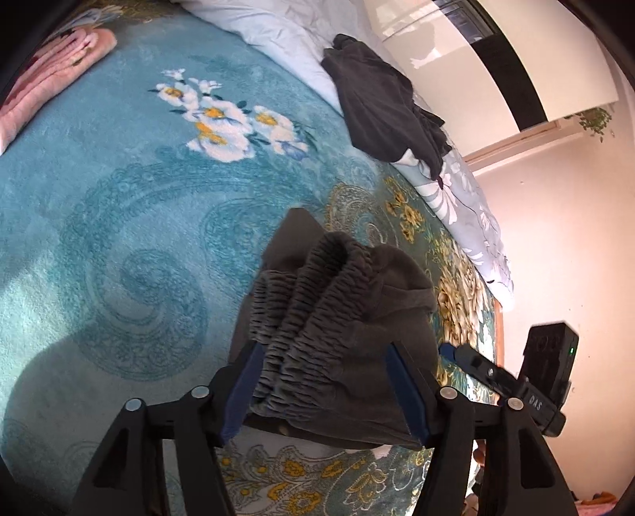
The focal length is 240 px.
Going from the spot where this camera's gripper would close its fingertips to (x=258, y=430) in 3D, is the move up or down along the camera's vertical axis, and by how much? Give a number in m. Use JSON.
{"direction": "down", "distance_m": 0.088}

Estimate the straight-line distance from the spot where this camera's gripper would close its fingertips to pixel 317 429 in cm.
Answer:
7.6

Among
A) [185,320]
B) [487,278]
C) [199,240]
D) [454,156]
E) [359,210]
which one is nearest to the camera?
[185,320]

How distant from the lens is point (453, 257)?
0.55 m

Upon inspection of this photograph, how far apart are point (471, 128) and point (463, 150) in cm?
19.6

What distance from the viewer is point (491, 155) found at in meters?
2.30

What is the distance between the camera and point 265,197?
0.23 m

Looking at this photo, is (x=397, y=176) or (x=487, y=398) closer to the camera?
(x=397, y=176)

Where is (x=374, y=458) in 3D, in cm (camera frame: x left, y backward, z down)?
(-6.5, -23.1, 21.7)

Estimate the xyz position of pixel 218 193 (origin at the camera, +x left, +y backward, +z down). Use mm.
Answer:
(93, -202, -78)

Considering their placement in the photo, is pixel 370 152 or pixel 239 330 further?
pixel 370 152

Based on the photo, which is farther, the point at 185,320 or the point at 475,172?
the point at 475,172

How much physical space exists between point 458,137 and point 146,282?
183.2 cm

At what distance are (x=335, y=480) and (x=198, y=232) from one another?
27.6 centimetres

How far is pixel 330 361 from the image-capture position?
14.7 cm

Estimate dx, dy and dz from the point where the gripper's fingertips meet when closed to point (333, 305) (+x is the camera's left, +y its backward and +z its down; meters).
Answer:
(-0.008, -0.022, -0.018)

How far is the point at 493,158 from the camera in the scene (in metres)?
2.28

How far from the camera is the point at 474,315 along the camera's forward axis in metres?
0.58

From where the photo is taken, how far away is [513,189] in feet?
6.56

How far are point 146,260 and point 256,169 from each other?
148 mm

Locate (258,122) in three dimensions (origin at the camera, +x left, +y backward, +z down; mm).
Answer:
(77, -252, -194)

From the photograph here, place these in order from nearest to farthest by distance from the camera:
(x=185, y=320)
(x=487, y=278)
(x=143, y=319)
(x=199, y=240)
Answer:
(x=143, y=319) → (x=185, y=320) → (x=199, y=240) → (x=487, y=278)

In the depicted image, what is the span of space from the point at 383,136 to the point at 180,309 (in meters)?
0.42

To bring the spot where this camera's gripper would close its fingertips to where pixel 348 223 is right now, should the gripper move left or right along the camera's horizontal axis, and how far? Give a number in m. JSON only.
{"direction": "right", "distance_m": 0.036}

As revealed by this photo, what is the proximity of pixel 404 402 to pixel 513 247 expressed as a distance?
8.578 feet

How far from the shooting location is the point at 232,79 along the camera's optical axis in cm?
24.1

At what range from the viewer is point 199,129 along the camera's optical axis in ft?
0.66
